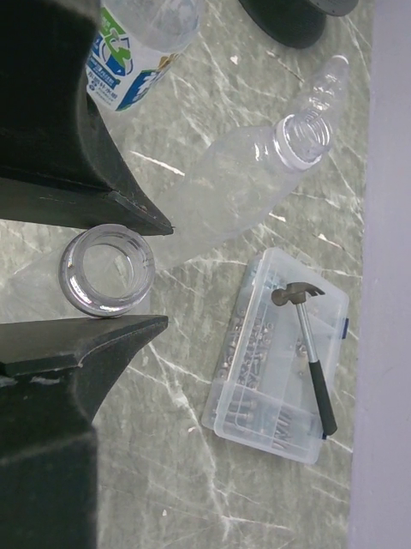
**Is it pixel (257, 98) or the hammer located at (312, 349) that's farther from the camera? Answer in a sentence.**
Out of pixel (257, 98) and the hammer located at (312, 349), the one further from the camera is pixel (257, 98).

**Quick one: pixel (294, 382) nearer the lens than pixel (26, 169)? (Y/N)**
N

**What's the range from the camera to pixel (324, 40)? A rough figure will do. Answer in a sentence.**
Pixel (324, 40) lies at roughly 58cm from the camera.

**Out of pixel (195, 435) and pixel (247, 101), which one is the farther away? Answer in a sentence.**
From the camera's viewpoint, the farther of pixel (195, 435) and pixel (247, 101) is pixel (247, 101).

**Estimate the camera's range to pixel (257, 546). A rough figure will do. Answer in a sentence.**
The distance between the lens and pixel (257, 546) is 38cm.

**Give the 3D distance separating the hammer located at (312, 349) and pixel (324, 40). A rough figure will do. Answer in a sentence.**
The Euclidean distance from the hammer located at (312, 349) to pixel (324, 40) measures 48cm.

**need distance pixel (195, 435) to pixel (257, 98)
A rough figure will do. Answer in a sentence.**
A string stretched from pixel (195, 435) to pixel (257, 98) would measure 41cm.

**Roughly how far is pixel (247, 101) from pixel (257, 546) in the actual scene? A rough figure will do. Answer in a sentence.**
Taking depth into account, pixel (247, 101) and pixel (257, 546) are 51cm apart.

